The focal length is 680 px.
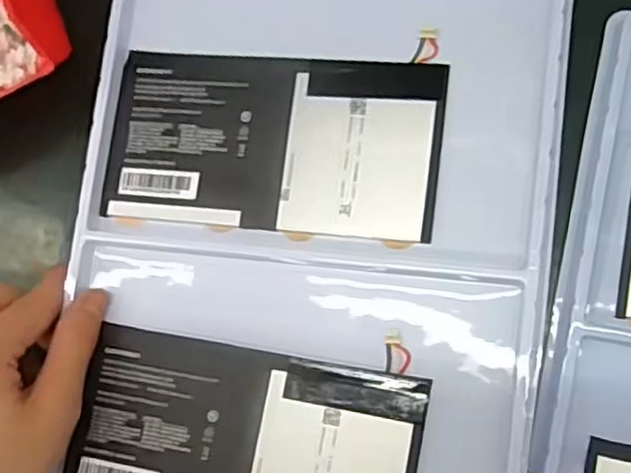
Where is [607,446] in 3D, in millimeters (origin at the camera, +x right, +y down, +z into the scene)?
(137, 99, 302)

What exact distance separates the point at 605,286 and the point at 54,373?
10.53 inches

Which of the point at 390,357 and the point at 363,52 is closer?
the point at 390,357

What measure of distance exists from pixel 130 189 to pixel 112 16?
95 millimetres

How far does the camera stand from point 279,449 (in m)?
0.325

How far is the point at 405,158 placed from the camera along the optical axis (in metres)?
0.342

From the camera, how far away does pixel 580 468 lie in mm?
304

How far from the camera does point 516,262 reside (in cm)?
31.2

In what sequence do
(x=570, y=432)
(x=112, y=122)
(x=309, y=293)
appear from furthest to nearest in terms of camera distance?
(x=112, y=122) → (x=309, y=293) → (x=570, y=432)

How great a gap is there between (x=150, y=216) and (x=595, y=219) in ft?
0.747

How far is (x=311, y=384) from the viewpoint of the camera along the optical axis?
329 millimetres

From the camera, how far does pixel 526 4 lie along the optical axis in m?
0.336

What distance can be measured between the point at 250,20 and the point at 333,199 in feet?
0.347

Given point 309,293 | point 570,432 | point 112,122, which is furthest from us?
point 112,122

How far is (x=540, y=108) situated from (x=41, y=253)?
0.278 metres

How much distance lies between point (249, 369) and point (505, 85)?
188 millimetres

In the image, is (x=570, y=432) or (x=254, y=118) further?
(x=254, y=118)

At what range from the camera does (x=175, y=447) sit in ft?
1.111

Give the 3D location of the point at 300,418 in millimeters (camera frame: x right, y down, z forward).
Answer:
(-7, 88, 326)

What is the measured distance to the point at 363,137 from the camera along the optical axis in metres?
0.348

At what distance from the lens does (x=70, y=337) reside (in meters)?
0.343

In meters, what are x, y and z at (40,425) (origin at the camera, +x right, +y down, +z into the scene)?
(-0.125, 0.087, 0.321)
